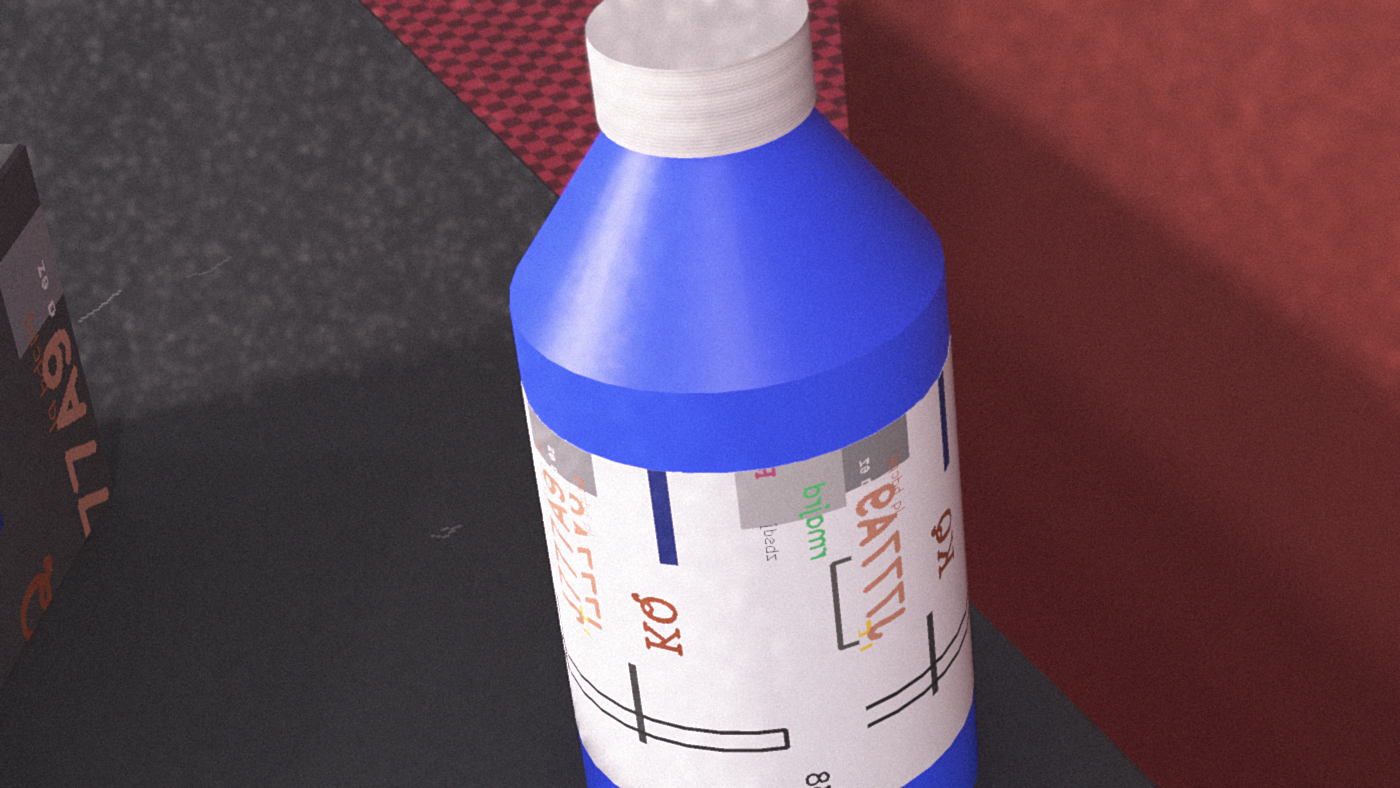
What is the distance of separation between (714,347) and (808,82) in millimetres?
38

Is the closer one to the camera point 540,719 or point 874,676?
point 874,676

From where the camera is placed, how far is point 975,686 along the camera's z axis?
0.48 meters

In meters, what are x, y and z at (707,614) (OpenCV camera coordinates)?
(0.001, 0.031, 0.416)

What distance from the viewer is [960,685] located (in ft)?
1.46

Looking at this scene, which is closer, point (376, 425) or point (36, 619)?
point (36, 619)

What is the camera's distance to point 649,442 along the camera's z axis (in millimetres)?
402

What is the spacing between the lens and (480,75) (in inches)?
109.23

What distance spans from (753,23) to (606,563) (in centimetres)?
7.9

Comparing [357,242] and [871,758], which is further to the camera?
[357,242]

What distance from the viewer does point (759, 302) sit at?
1.297ft

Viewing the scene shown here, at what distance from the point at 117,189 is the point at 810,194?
0.961 feet

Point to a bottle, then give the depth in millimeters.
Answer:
(745, 426), 398 millimeters

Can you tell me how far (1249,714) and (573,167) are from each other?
6.029 feet

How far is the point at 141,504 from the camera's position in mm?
550

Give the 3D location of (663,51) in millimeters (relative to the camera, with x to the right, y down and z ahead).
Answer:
(-5, -45, 392)

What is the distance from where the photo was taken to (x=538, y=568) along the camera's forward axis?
521 millimetres

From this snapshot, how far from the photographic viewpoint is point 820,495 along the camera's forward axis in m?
0.41
